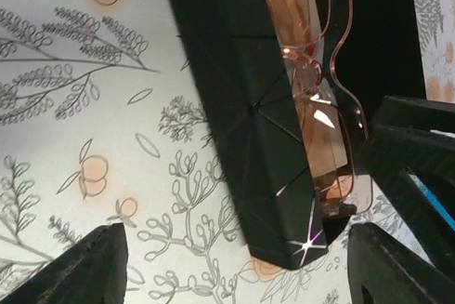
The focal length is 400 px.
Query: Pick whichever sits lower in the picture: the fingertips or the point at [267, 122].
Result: In the picture, the fingertips appear lower than the point at [267, 122].
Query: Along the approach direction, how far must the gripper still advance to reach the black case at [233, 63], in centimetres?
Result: 7 cm along the approach axis.
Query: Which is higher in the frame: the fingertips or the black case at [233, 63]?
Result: The black case at [233, 63] is higher in the frame.
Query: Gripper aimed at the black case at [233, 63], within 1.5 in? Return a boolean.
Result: True
